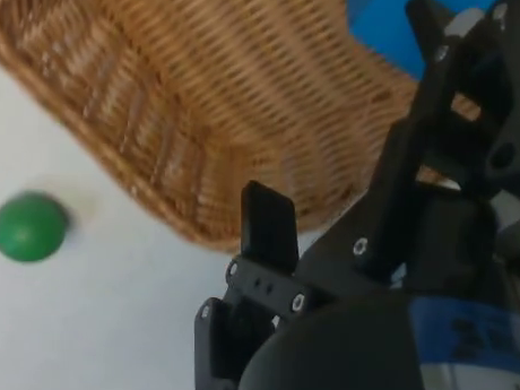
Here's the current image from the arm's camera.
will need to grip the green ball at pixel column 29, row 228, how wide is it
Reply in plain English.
Close to 0.04 meters.
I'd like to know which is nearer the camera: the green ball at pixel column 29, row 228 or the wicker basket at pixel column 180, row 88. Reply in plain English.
The closer one is the wicker basket.
